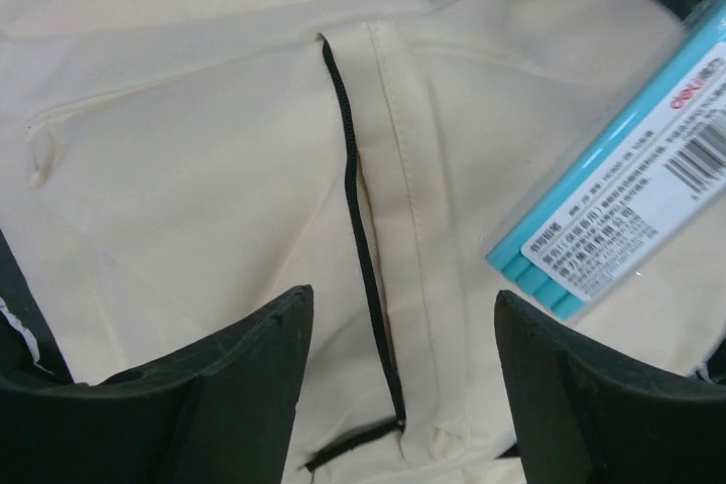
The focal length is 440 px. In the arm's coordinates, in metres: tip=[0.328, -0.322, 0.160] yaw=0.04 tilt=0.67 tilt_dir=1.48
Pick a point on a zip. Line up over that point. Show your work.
Zip: at (380, 328)
Going straight down, the gripper lands at: (389, 254)
Offset right in the picture ~ -0.007 m
Offset up in the picture ~ -0.018 m
Picture right, in the arm's axes = (cos(yaw), sin(yaw)) = (cos(0.04), sin(0.04)) = (0.999, 0.040)
Picture up, in the arm's axes = (-sin(yaw), cos(yaw)) = (-0.040, 0.999)
Move = offset right * picture right + offset up * picture up = -0.007 * (0.999, 0.040) + (-0.018) * (-0.040, 0.999) = (-0.006, -0.018) m
Target = tip + move = (0.328, -0.322) + (-0.006, -0.018) = (0.322, -0.340) m
Distance to move = sqrt((-0.006)**2 + (-0.018)**2) = 0.019 m
Lined up before moving (within 0.02 m)? 0.019 < 0.02, so yes
